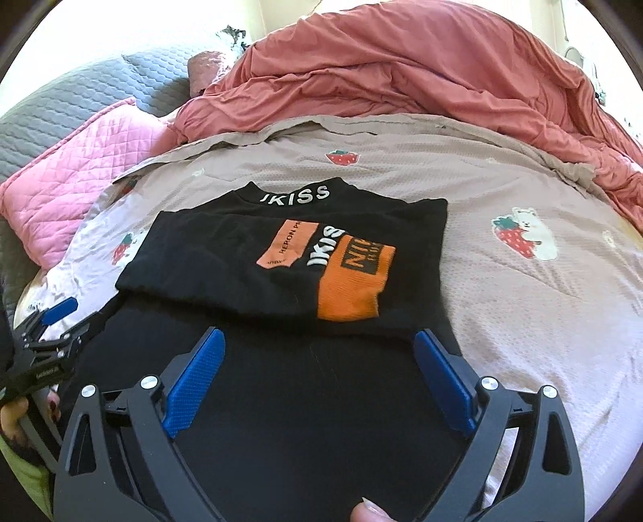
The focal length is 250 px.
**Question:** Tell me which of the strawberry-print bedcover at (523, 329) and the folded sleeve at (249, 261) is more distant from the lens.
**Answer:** The folded sleeve lies farther out.

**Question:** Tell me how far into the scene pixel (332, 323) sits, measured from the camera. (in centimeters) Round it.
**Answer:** Estimated at 19 cm.

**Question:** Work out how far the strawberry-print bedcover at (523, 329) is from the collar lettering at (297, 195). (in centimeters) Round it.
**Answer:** My estimate is 30 cm.

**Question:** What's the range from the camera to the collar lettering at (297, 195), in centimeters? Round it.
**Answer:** Its depth is about 32 cm.

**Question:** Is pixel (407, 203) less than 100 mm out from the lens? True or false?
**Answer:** False.

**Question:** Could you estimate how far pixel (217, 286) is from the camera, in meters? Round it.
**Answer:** I'd say 0.21 m.

